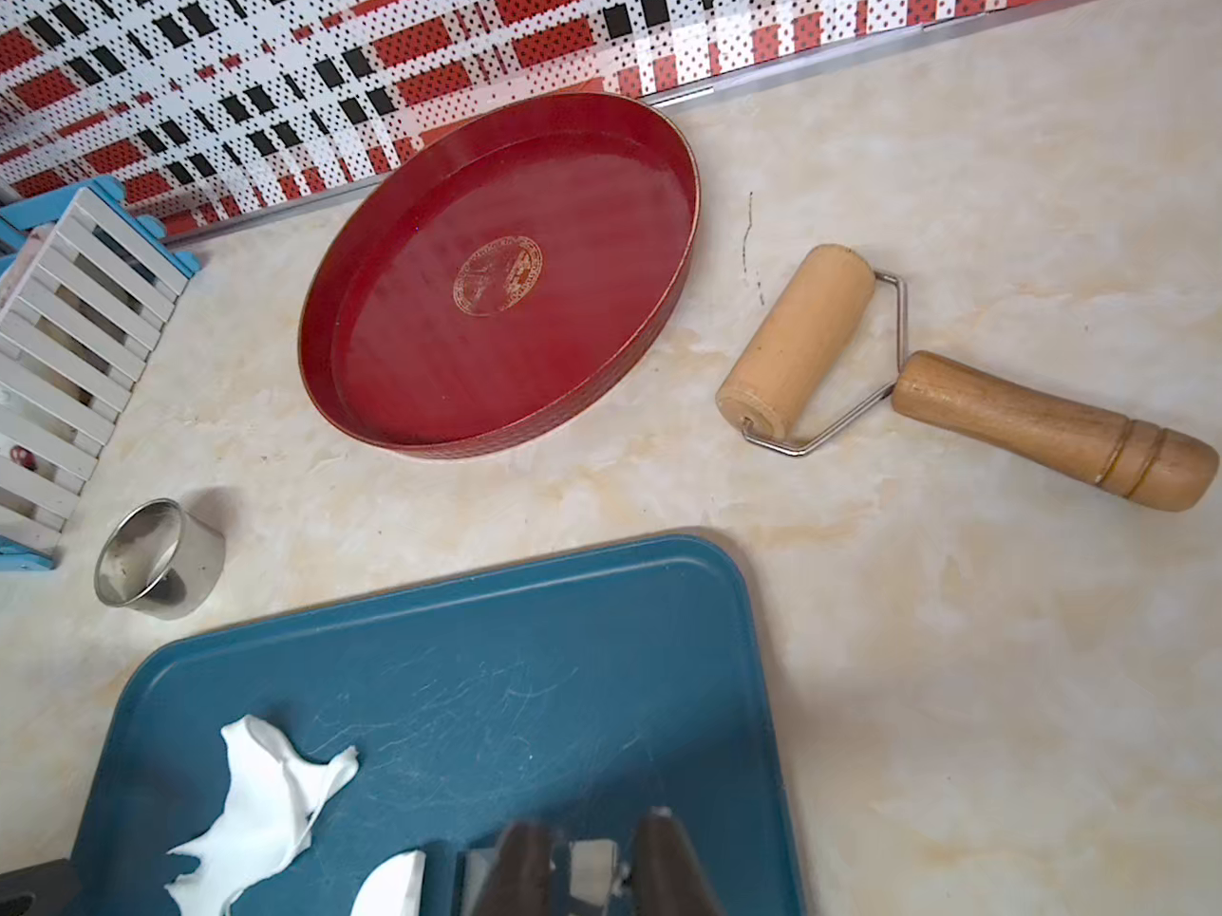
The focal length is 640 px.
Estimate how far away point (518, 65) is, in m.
0.538
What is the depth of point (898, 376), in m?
0.325
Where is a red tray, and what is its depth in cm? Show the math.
Location: (498, 277)
Edge pixels: (321, 412), (686, 146)
Apparent span = sqrt((686 - 321)**2 + (412 - 146)**2) = 452 px
Physical span ~ 29.9 cm
Distance = focal length * physical span / apparent span = 640 * 29.9 / 452 = 42.3 cm
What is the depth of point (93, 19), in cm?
53.3
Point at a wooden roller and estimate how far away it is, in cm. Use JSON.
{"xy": [1138, 459], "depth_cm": 24.7}
